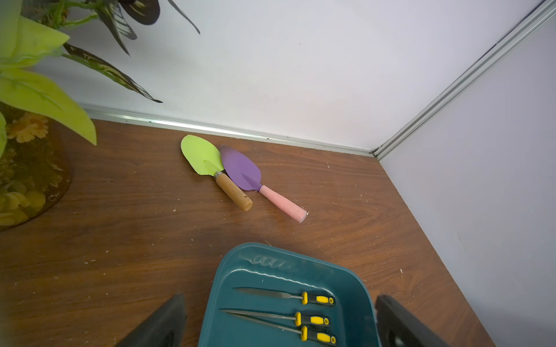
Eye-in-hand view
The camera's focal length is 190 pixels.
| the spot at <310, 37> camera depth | 0.356 meters |
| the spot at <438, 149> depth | 0.612 meters |
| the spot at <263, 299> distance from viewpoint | 0.294 meters |
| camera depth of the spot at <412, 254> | 0.537 meters |
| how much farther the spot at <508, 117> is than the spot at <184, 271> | 0.226 meters |
